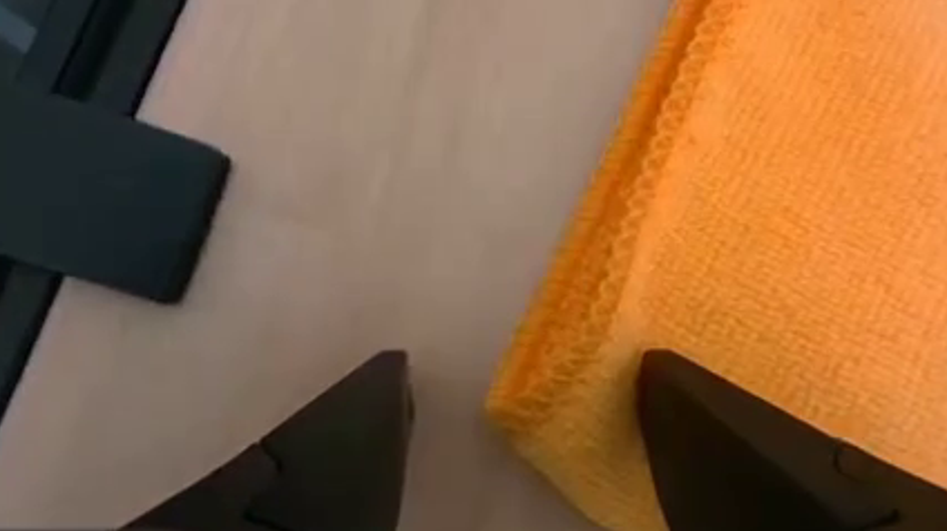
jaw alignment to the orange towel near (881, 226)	55 mm to the right, 20 mm up.
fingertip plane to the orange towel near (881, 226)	13 mm.
